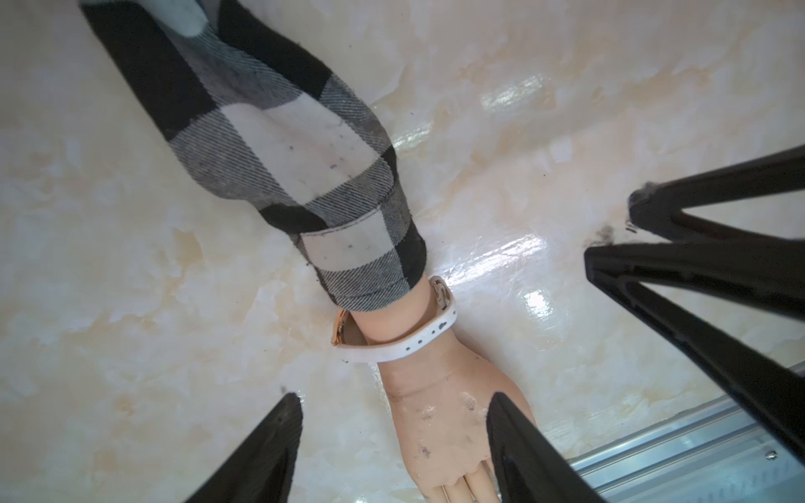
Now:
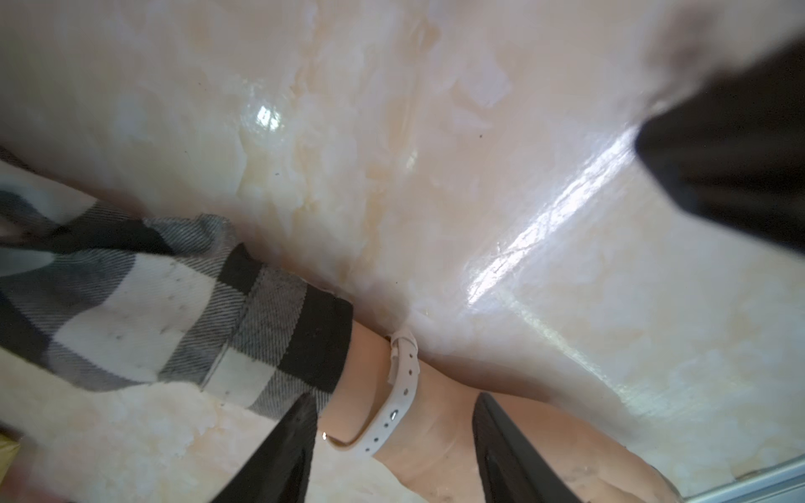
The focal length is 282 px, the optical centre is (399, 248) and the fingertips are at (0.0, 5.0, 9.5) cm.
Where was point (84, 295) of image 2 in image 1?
[241, 90]
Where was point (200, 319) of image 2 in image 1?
[360, 176]
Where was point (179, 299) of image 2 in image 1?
[339, 151]
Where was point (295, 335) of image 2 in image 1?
[409, 231]
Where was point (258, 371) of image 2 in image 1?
[384, 241]
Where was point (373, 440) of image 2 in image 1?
[417, 341]
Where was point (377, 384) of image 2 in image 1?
[429, 304]
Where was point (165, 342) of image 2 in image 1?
[331, 176]
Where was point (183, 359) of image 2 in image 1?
[342, 198]
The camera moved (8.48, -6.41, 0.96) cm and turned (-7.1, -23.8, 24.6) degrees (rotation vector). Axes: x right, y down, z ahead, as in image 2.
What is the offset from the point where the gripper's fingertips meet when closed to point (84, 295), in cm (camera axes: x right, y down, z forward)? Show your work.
In image 1: (241, 90)
Lens distortion: small
Corrected for the turn = (241, 90) rotated by (7.1, 23.8, -24.6) degrees = (314, 123)
Disparity in x = 314 - 84 = 230 px
Pixels from centre = 314 - 399 = -85 px
Depth = (focal length * move right - pixels from centre * move ahead) / disparity = (282 * 8.48 - (-85) * 0.96) / 230 = (2391.36 - (-81.6)) / 230 = 2472.96 / 230 = 10.8 cm
Right of the camera = (x - centre x) * depth / focal length = (84 - 399) * 10.8 / 282 = -12.1 cm
Down from the camera = (y - centre y) * depth / focal length = (295 - 248) * 10.8 / 282 = 1.8 cm
From the fingertips = (right, down, depth) - fingertips = (-12.1, 1.8, 10.8) - (0.0, 5.0, 9.5) = (-12.1, -3.2, 1.3) cm
If I closed now, would that point be between the fingertips? no
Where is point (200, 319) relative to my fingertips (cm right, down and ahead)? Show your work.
In image 1: (360, 176)
Lens distortion: small
Corrected for the turn = (360, 176) rotated by (7.1, 23.8, -24.6) degrees = (440, 136)
Disparity in x = 440 - 200 = 240 px
Pixels from centre = 440 - 399 = 41 px
Depth = (focal length * move right - pixels from centre * move ahead) / disparity = (282 * 8.48 - 41 * 0.96) / 240 = (2391.36 - 39.36) / 240 = 2352 / 240 = 9.8 cm
Right of the camera: about -6.9 cm
Down from the camera: about 2.3 cm
From the fingertips = (right, down, depth) - fingertips = (-6.9, 2.3, 9.8) - (0.0, 5.0, 9.5) = (-6.9, -2.7, 0.3) cm
If I closed now, would that point be between the fingertips? no
